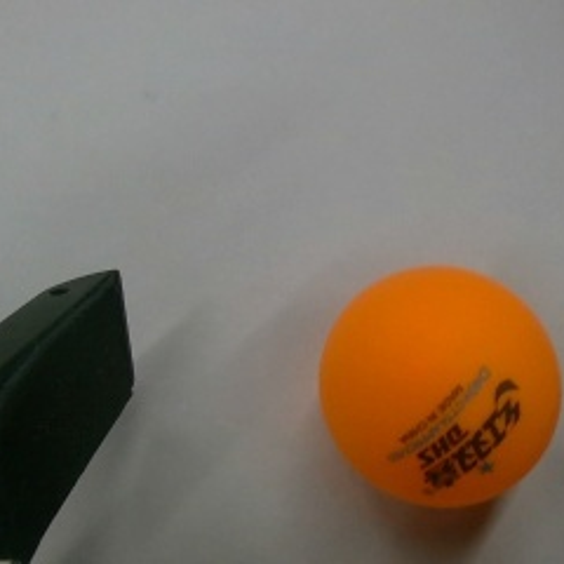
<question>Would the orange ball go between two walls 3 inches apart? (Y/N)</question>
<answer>Y.</answer>
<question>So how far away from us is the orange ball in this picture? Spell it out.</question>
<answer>Three inches.</answer>
